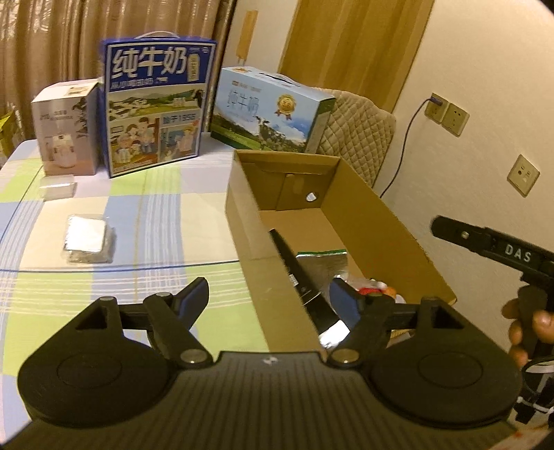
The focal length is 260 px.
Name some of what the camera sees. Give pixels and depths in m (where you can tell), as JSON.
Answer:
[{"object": "red-and-orange toy", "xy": [375, 289]}, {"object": "black box", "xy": [301, 277], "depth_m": 0.271}, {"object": "white box", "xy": [65, 127], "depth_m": 0.352}, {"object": "silver foil packet", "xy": [325, 262], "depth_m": 0.380}, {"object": "foil-wrapped packet", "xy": [88, 238], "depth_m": 0.301}, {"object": "open cardboard box", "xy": [374, 204], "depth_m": 0.396}]

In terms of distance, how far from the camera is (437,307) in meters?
0.08

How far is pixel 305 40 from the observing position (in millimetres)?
587

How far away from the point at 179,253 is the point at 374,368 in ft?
1.19

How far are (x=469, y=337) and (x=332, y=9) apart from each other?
0.79 m

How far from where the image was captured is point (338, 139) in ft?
2.57

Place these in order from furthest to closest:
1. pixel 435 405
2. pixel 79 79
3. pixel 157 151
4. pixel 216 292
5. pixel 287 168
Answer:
pixel 79 79
pixel 157 151
pixel 287 168
pixel 216 292
pixel 435 405

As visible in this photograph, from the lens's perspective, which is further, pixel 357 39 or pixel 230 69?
pixel 357 39

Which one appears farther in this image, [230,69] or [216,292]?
[230,69]

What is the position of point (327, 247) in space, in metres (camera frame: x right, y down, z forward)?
(0.104, 0.051, 0.465)

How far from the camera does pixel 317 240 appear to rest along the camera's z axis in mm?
471

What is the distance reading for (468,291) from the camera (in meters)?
0.62

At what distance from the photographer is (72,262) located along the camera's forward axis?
0.980 ft

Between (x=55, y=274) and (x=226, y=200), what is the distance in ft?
1.04

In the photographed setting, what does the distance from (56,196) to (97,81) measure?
243mm

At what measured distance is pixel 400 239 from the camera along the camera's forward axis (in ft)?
1.14

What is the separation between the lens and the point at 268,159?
16.30 inches

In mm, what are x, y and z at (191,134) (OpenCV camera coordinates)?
(-173, -187, 530)
